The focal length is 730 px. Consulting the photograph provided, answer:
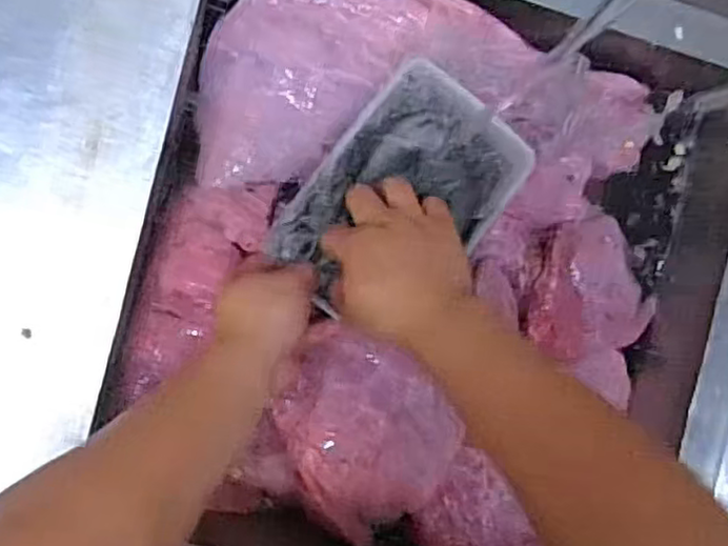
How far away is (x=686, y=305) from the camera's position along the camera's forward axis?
641mm

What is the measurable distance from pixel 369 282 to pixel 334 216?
8.8cm

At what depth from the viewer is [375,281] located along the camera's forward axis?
0.486 m

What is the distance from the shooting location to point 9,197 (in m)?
0.486

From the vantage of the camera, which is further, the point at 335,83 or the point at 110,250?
the point at 335,83

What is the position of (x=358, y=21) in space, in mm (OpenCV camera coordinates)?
(-5, -202, 589)

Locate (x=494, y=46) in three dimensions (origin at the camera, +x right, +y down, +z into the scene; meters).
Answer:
(0.103, -0.179, 0.584)

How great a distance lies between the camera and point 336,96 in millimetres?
594

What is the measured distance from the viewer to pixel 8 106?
48.3cm

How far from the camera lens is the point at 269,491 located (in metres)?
0.604

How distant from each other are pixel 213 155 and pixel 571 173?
0.319 m

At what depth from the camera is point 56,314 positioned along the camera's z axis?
495 millimetres

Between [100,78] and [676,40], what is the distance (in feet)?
1.457

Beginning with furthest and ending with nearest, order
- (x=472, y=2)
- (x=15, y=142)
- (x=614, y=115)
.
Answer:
(x=614, y=115) → (x=472, y=2) → (x=15, y=142)

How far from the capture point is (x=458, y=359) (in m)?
0.442

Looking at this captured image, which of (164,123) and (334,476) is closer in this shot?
(164,123)

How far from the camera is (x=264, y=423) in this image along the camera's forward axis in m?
0.612

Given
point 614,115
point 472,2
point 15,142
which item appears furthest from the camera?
point 614,115

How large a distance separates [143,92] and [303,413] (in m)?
0.277

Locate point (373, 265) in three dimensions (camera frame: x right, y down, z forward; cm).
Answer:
(0.6, -0.5, 49.3)

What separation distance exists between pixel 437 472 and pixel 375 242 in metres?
0.239

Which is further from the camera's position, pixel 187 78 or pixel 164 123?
pixel 187 78

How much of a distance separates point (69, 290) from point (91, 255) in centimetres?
2.9
